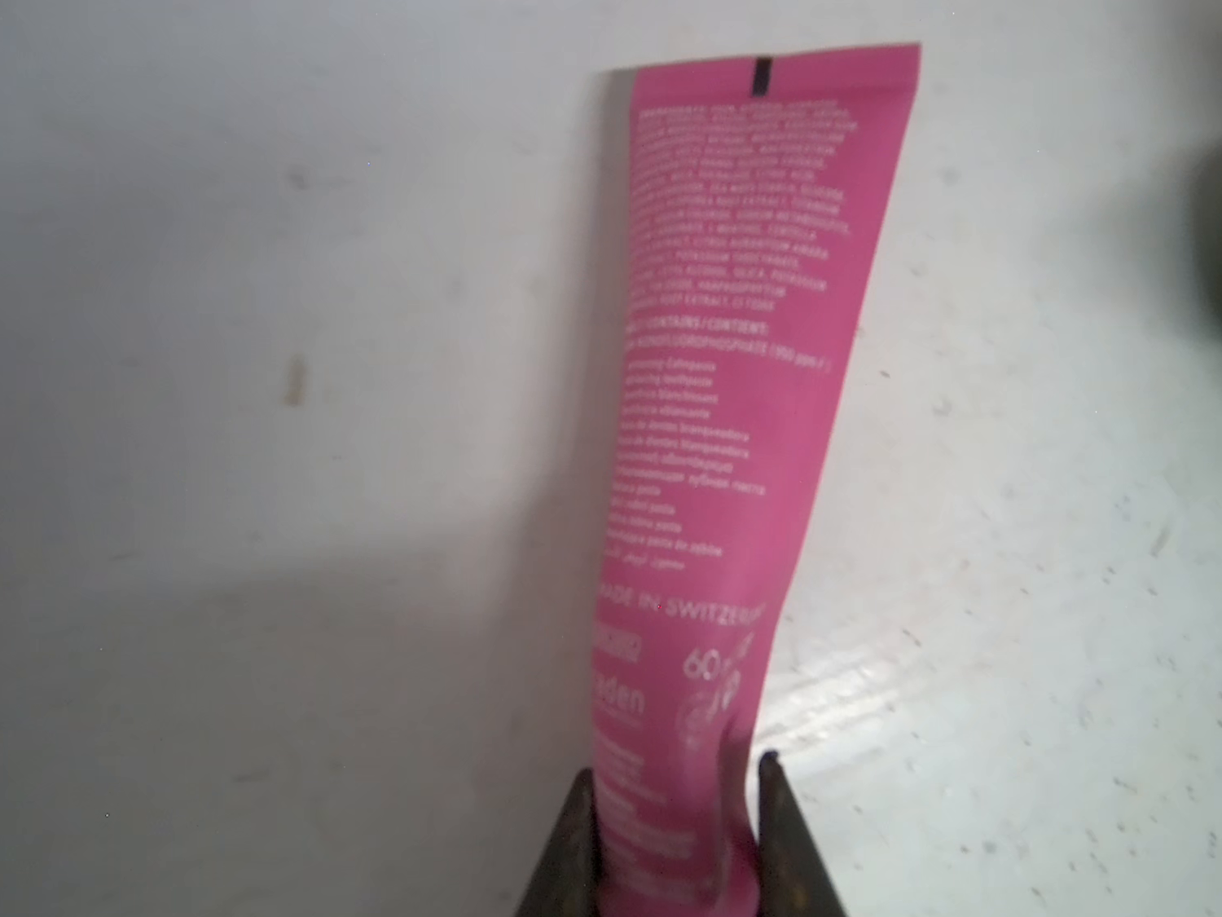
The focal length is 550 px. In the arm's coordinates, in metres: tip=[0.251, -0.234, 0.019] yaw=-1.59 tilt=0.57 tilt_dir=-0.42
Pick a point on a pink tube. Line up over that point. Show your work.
Pink tube: pixel (762, 140)
Where the gripper would land: (665, 790)
Offset right in the image ≈ 0.016 m
Offset up in the image ≈ 0.106 m
Image right, in the arm's axes = (cos(yaw), sin(yaw)) = (cos(-1.59), sin(-1.59)) = (-0.019, -1.000)
Image up, in the arm's axes = (-sin(yaw), cos(yaw)) = (1.000, -0.019)
Move = offset right × image right + offset up × image up = 0.016 × (-0.019, -1.000) + 0.106 × (1.000, -0.019) = (0.106, -0.018) m
New position = tip + move = (0.251, -0.234) + (0.106, -0.018) = (0.357, -0.252) m
Distance to move = √(0.106² + (-0.018)²) = 0.108 m
Lined up to begin with (within 0.02 m)? 0.108 ≥ 0.02, so no
